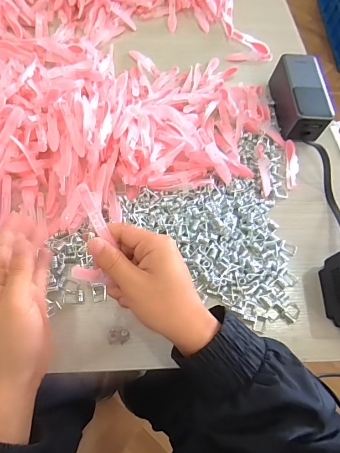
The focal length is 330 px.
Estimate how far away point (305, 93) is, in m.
0.474
